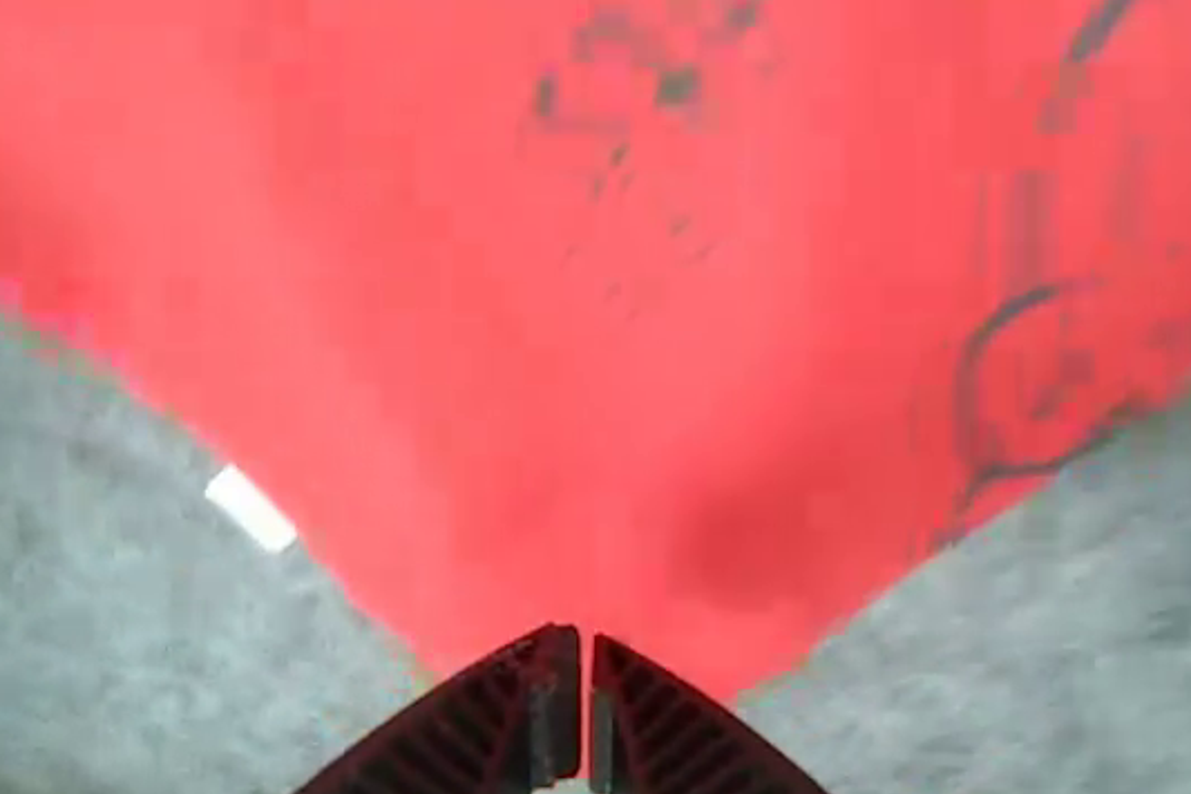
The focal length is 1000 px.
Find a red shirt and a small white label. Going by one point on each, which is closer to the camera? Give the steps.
Red shirt: at (653, 291), depth ≈ 15.3 cm
Small white label: at (253, 508), depth ≈ 18.5 cm
Compare the depths: 15.3 < 18.5
Answer: red shirt
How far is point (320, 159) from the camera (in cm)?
14.7
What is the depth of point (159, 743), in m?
0.227
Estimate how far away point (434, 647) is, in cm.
20.1
